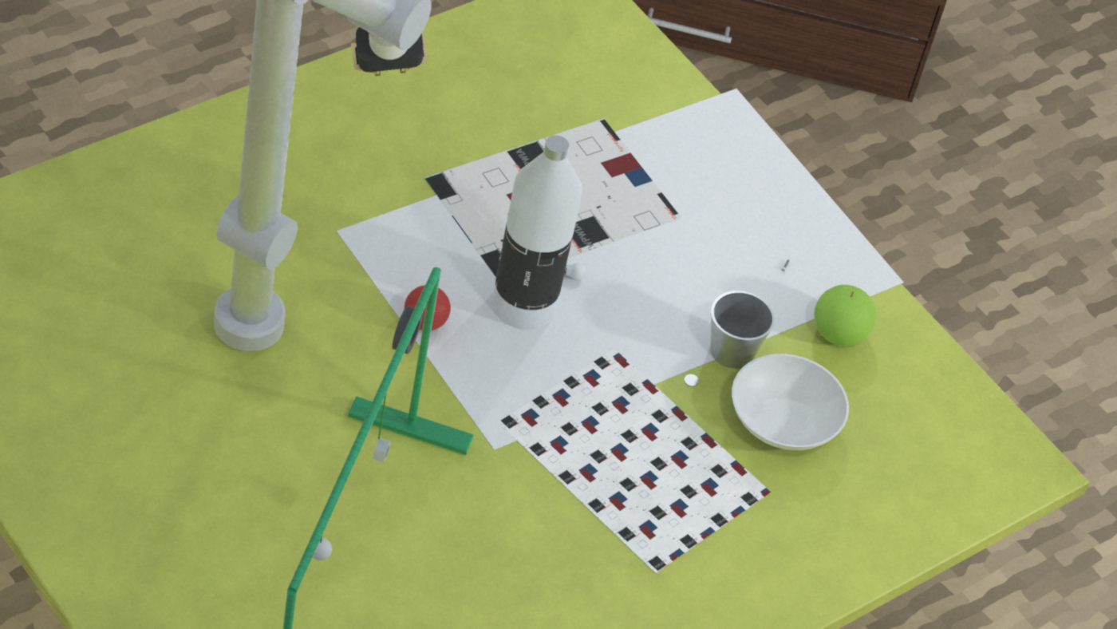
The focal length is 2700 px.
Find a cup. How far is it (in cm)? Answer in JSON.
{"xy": [739, 327], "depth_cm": 363.0}
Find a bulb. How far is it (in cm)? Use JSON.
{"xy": [575, 270], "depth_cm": 365.1}
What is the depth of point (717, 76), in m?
4.93
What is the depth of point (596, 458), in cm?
347.1
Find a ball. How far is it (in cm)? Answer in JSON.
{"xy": [322, 550], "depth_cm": 299.4}
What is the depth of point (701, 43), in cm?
494.3
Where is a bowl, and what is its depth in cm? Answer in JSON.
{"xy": [790, 401], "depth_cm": 357.6}
